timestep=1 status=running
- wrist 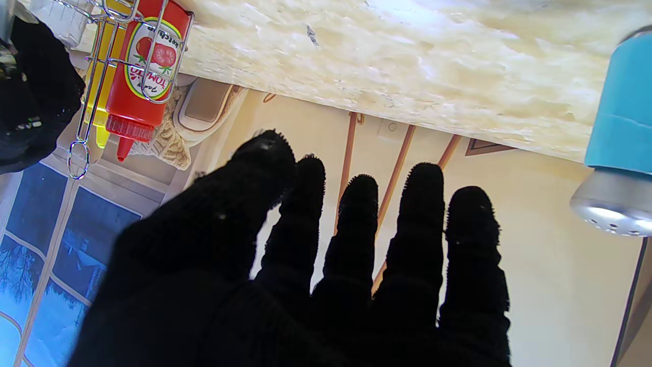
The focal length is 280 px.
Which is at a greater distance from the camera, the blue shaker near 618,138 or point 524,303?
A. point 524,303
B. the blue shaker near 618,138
A
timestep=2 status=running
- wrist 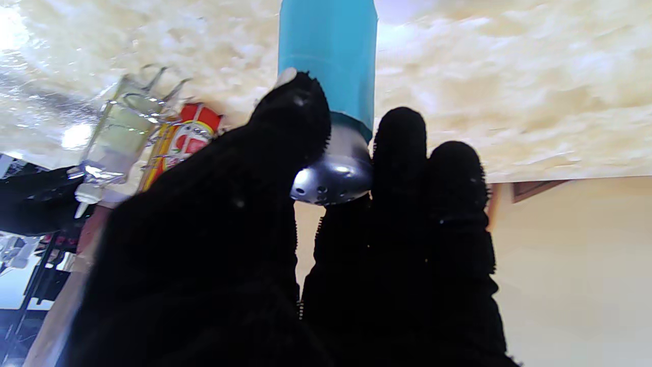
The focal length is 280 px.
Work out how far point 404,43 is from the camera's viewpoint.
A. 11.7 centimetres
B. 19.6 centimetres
B
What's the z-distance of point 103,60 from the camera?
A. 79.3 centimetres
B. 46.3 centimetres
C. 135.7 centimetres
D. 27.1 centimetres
D
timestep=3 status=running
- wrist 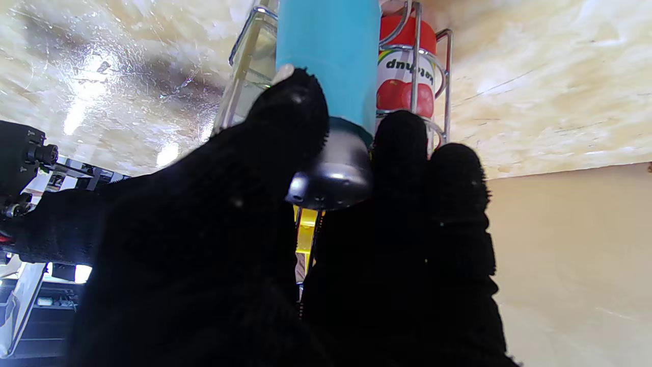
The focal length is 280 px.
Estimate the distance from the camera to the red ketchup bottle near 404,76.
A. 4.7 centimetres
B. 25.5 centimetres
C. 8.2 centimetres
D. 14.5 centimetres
D
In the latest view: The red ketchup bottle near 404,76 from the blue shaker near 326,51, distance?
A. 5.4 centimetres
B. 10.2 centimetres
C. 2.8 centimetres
A
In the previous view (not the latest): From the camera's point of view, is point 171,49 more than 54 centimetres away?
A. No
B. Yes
A
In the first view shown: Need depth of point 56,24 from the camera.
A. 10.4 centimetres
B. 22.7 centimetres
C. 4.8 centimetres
B
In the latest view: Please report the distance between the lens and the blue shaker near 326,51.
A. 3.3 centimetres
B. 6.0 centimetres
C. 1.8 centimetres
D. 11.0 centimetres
D
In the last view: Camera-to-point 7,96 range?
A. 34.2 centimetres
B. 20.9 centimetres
A
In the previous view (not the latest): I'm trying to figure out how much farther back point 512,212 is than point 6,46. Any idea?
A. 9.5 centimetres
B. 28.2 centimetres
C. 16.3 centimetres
A
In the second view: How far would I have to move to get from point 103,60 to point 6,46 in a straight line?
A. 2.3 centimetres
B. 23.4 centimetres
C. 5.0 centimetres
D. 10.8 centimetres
D
